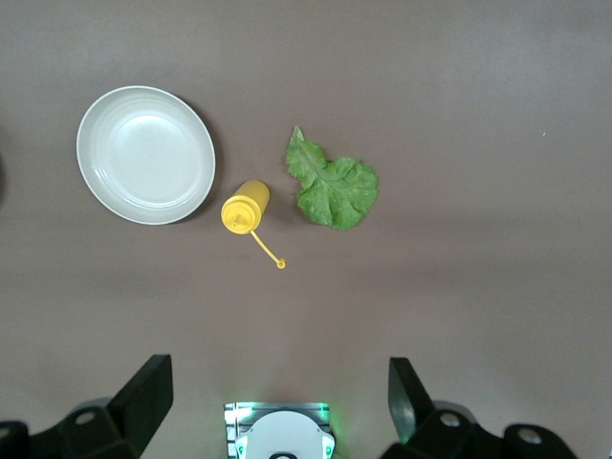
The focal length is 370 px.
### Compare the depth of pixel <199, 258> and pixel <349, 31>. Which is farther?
pixel <199, 258>

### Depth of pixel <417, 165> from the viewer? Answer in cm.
56.4 cm

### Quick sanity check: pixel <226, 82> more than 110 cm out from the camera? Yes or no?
no

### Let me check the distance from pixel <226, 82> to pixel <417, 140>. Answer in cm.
29.1 cm

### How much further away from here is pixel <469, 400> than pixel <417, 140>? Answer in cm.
13.9 cm

